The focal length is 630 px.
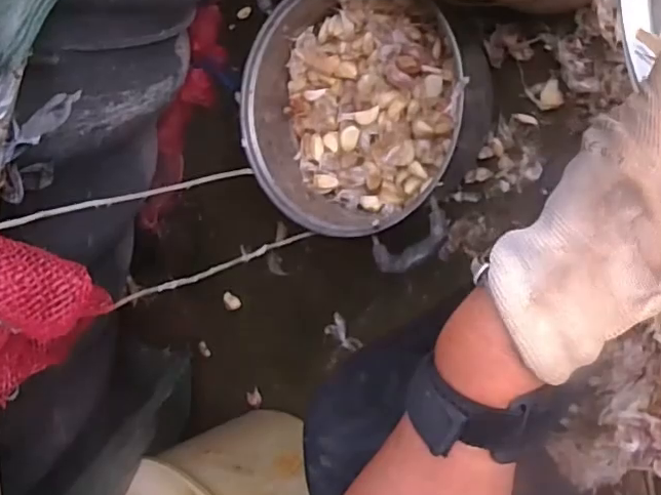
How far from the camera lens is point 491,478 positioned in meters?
0.254

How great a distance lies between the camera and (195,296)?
1068mm

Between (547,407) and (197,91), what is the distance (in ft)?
2.636

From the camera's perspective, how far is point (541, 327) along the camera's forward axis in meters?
0.216

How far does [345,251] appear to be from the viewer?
0.873 m

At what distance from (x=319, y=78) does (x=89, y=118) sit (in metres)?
0.300

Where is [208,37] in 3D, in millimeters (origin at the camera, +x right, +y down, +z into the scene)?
(-200, -300, 896)

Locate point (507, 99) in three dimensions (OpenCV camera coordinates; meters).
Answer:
(0.196, -0.171, 0.688)

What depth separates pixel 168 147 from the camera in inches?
36.89

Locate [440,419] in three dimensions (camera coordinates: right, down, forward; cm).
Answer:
(4.1, 6.8, 24.0)

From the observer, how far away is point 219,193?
96.7 centimetres

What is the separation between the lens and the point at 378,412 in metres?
0.331

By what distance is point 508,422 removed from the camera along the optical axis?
0.243 m

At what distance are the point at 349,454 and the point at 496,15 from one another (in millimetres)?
543

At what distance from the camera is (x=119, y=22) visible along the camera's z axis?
1.657 ft
